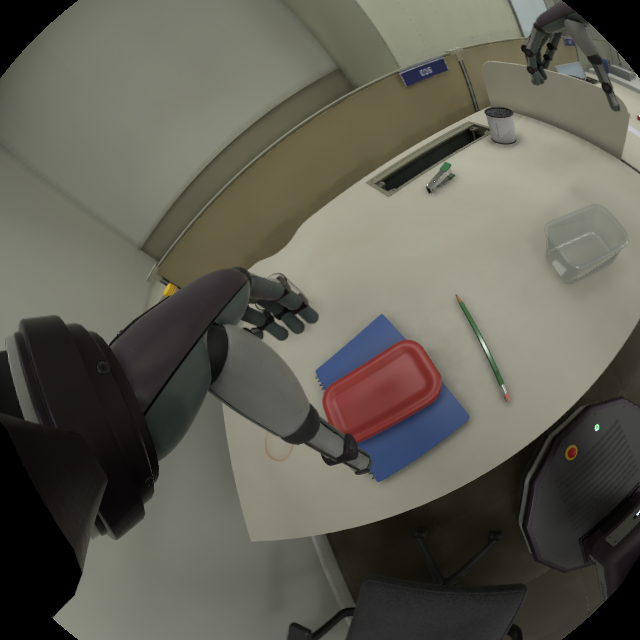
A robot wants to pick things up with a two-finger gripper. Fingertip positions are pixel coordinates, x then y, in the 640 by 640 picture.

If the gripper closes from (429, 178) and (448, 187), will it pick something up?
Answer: Yes

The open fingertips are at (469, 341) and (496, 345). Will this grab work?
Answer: No

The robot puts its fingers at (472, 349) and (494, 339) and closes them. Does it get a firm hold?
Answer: Yes

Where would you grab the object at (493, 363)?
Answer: [[472, 351], [494, 339]]

